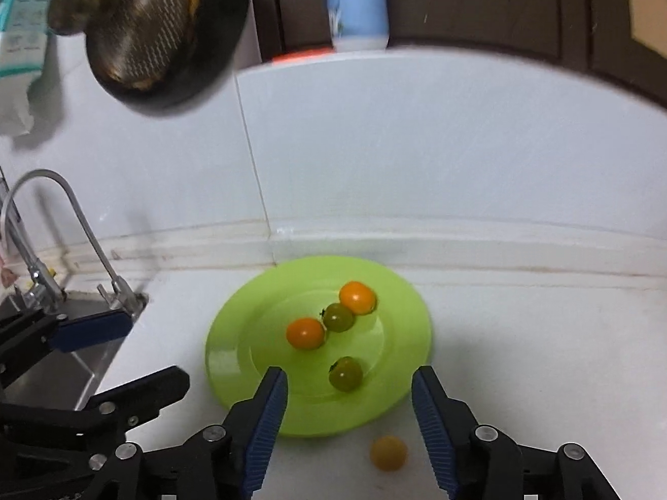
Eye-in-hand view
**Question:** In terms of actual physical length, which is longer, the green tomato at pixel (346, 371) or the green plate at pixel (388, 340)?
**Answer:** The green plate

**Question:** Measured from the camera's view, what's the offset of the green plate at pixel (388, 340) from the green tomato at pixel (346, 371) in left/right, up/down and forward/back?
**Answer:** Right: 39 millimeters, up: 19 millimeters, forward: 43 millimeters

